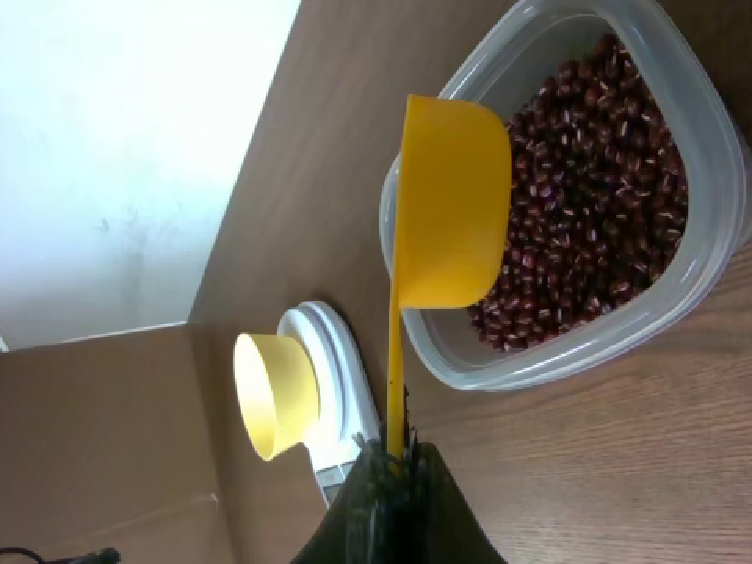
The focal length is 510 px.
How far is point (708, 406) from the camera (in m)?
0.207
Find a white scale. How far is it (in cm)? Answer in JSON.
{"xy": [314, 326], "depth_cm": 46.3}
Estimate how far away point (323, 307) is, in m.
0.484
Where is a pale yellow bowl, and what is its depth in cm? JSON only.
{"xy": [276, 378], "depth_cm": 43.1}
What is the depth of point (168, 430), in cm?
115.0
